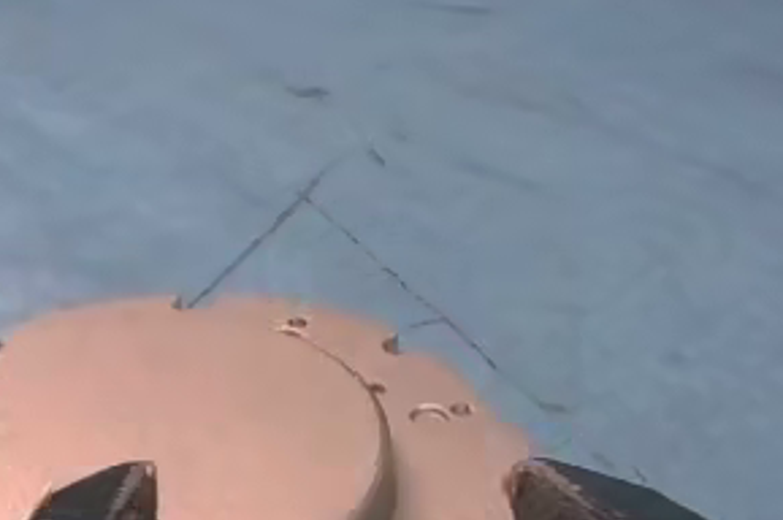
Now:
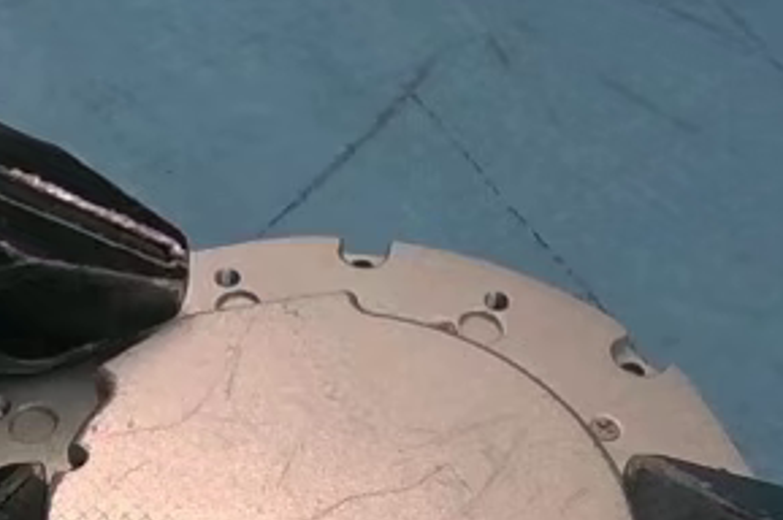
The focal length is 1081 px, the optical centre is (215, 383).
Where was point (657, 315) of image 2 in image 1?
[498, 323]
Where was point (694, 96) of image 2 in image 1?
[537, 163]
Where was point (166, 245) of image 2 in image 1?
moved
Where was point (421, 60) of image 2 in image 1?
[313, 170]
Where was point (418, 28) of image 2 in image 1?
[312, 148]
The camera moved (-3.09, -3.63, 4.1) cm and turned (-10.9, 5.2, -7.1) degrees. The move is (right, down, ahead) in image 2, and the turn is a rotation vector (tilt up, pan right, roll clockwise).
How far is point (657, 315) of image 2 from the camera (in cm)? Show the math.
In image 1: (498, 323)
Lens distortion: small
With the camera's turn undone = (498, 323) rotated by (10.9, -5.2, 7.1) degrees = (419, 146)
Shift in x = 419 - 657 = -238 px
Pixels from centre = 419 - 215 = 204 px
Depth = (focal length × move right - pixels from centre × move ahead) / shift = (1081 × (-3.09) - 204 × 4.1) / (-238) = (-3340.29 - 836.4) / (-238) = -4176.69 / (-238) = 17.5 cm
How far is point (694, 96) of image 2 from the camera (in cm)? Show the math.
In image 1: (537, 163)
Lens distortion: small
With the camera's turn undone = (537, 163) rotated by (10.9, -5.2, 7.1) degrees = (486, -16)
Shift in x = 486 - 694 = -208 px
Pixels from centre = 486 - 215 = 271 px
Depth = (focal length × move right - pixels from centre × move ahead) / shift = (1081 × (-3.09) - 271 × 4.1) / (-208) = (-3340.29 - 1111.1) / (-208) = -4451.39 / (-208) = 21.4 cm
